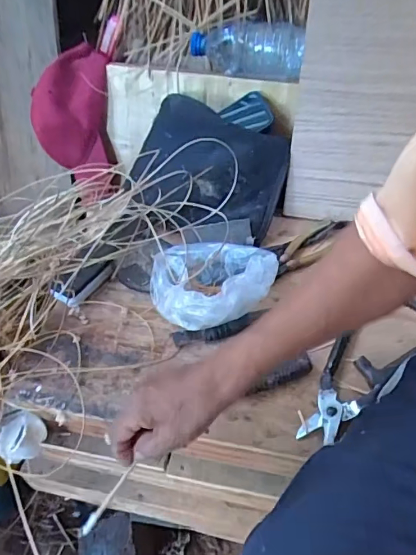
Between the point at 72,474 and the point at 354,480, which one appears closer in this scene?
the point at 354,480

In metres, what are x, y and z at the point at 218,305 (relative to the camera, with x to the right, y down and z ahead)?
(0.012, 0.033, 0.526)

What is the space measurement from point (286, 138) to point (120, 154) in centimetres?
30.3

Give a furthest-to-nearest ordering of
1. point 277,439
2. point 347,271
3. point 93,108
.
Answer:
point 93,108 > point 277,439 > point 347,271

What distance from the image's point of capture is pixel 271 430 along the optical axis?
1.571 feet

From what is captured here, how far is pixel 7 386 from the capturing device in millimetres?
508

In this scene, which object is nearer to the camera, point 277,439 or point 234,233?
point 277,439

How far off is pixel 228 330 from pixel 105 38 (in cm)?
55.7

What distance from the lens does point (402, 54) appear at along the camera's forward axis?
599mm

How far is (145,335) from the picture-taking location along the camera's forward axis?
57.0 cm

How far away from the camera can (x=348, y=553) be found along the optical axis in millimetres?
339

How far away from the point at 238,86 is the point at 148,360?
43.5 cm

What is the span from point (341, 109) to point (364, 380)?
364 mm

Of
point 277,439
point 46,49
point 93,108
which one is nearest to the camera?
point 277,439

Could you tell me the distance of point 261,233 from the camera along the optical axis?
0.662 metres

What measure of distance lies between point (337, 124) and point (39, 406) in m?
0.530

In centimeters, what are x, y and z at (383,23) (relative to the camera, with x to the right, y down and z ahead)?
(22.9, -33.0, 58.6)

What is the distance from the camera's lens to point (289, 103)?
2.244 feet

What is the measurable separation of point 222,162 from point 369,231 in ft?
1.046

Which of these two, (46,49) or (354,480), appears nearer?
(354,480)

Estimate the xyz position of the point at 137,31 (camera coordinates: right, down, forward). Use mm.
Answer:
(-117, -408, 750)

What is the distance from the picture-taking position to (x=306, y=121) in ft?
2.091

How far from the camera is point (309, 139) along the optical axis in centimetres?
65.1
